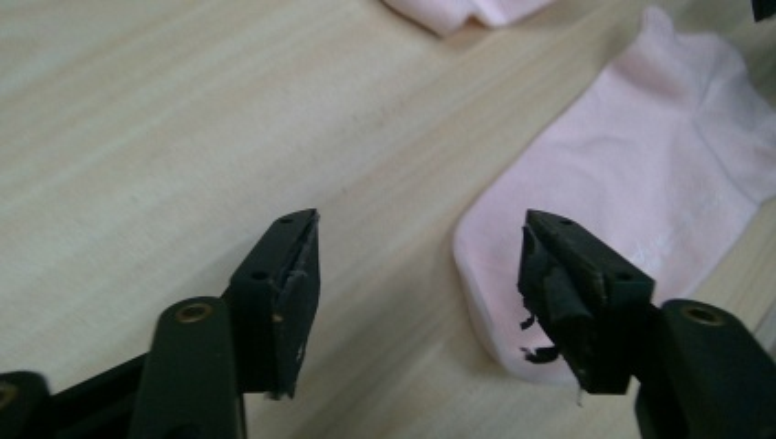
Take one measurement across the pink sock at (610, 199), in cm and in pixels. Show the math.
Actual size ~ 8.1 cm
Edge pixels: (540, 137), (700, 280)
Apparent size = sqrt((700 - 540)**2 + (280 - 137)**2) = 215 px
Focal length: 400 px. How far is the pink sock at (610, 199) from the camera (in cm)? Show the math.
Distance = focal length * actual size / apparent size = 400 * 8.1 / 215 = 15.1 cm
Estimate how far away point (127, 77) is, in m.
0.14
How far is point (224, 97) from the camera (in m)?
0.14
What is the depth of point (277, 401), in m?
0.11
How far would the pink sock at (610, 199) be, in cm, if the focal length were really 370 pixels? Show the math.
Distance = focal length * actual size / apparent size = 370 * 8.1 / 215 = 13.9 cm
